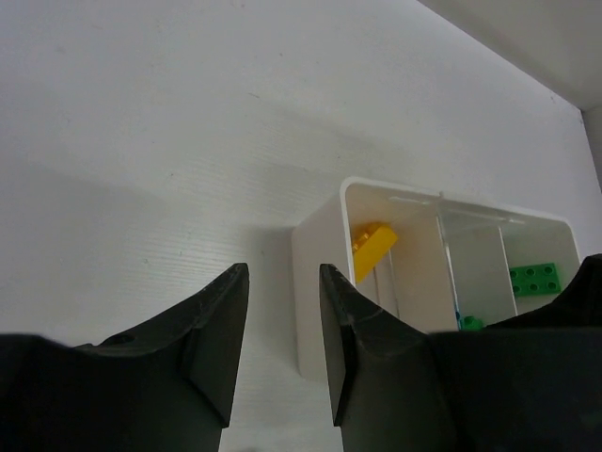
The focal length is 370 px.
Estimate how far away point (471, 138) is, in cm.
49.9
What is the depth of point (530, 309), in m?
0.40
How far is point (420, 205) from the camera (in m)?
0.31
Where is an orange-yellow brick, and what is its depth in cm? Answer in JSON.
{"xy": [371, 247], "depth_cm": 30.8}
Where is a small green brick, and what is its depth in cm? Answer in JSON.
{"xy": [531, 280], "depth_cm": 38.2}
